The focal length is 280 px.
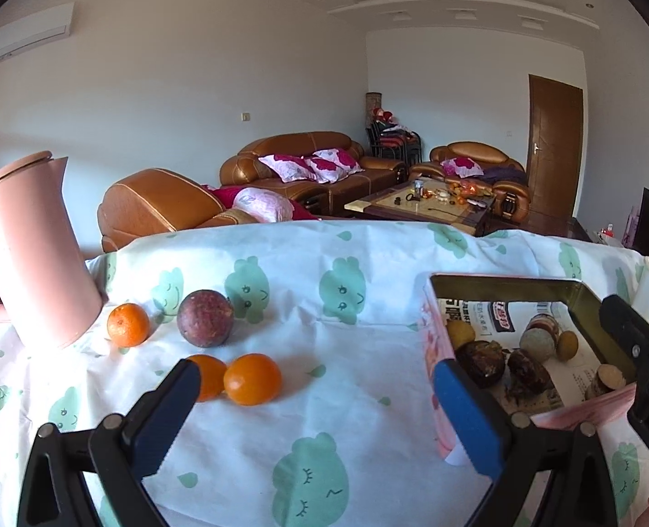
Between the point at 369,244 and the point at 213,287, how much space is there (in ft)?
0.523

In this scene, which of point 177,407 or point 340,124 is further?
point 340,124

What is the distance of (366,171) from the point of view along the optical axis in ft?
10.140

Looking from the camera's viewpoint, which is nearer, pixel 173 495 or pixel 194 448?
pixel 173 495

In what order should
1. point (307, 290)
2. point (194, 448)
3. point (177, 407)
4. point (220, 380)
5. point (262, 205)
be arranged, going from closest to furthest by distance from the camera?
point (177, 407), point (194, 448), point (220, 380), point (307, 290), point (262, 205)

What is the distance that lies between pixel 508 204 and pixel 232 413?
3391 mm

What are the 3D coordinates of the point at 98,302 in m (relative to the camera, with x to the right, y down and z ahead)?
(-0.290, 0.044, 0.270)

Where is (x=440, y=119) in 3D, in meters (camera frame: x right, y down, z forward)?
(1.749, -2.201, 3.572)

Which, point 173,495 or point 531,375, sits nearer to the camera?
point 173,495

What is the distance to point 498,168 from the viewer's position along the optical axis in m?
2.897

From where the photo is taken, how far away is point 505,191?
8.622 feet

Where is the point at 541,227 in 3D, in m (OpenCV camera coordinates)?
(2.807, -0.521, 2.785)

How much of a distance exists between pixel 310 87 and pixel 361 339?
362.9cm

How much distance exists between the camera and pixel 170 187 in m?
1.039

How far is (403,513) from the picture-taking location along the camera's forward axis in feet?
0.325

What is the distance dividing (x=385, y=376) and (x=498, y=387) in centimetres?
9.1

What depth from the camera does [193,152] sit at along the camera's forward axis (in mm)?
2147

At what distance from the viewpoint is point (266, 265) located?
0.261 m

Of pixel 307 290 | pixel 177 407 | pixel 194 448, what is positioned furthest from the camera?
pixel 307 290

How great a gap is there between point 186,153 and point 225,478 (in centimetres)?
253.4

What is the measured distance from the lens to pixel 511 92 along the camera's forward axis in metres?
2.776

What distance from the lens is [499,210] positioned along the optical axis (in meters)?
2.728

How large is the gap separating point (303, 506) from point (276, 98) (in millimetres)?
3287
